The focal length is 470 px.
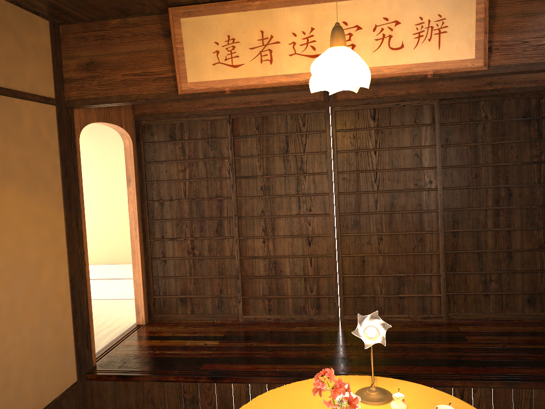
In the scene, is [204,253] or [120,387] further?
[204,253]

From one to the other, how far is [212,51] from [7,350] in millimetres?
2252

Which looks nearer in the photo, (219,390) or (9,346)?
(9,346)

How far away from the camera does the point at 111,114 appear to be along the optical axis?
4151 mm

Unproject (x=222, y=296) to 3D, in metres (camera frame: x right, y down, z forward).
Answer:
(-0.49, 1.03, 4.62)

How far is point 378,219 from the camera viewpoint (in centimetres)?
432

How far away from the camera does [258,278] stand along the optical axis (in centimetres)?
453

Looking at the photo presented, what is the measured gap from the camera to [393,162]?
14.0ft

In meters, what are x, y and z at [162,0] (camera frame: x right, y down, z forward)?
(-0.71, -1.24, 3.07)

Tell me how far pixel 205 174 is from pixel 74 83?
5.02 feet

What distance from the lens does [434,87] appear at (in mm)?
4156

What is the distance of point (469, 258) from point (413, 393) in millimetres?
2101

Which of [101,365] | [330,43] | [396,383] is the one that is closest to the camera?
[330,43]

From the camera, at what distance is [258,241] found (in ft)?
14.8

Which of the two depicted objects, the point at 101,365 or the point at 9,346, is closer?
the point at 9,346

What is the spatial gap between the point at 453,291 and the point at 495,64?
2173 mm

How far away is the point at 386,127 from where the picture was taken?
4.24m

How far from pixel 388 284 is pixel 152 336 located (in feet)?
7.26

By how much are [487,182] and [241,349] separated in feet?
8.49

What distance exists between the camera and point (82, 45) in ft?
11.2

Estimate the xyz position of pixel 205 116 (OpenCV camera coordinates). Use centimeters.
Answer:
(-64, -72, 454)

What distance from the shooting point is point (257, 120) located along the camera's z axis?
4.44m

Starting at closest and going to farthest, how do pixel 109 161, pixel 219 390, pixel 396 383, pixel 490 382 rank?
pixel 396 383
pixel 490 382
pixel 219 390
pixel 109 161
